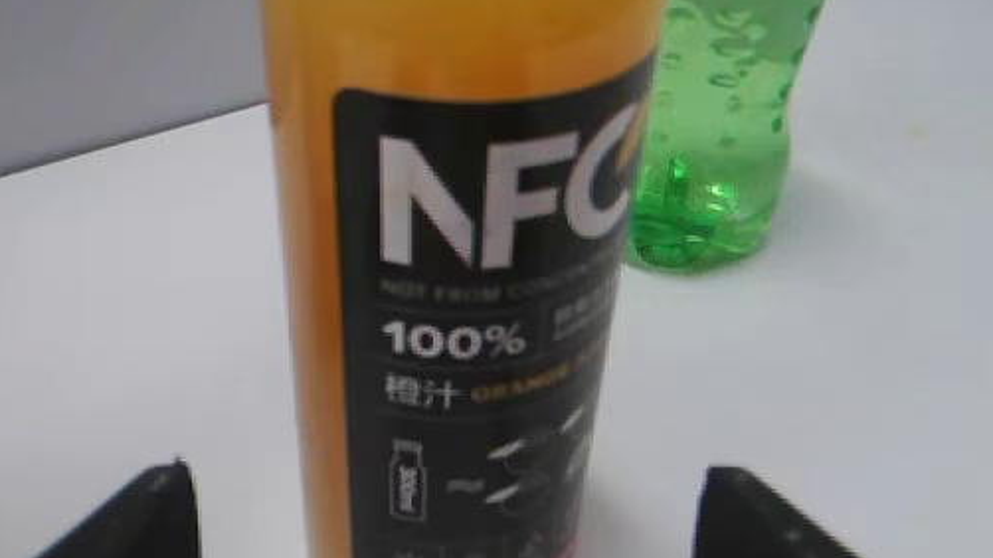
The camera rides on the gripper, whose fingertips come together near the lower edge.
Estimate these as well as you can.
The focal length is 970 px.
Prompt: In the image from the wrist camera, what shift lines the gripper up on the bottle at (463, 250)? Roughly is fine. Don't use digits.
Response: Zero centimetres to the right, three centimetres up

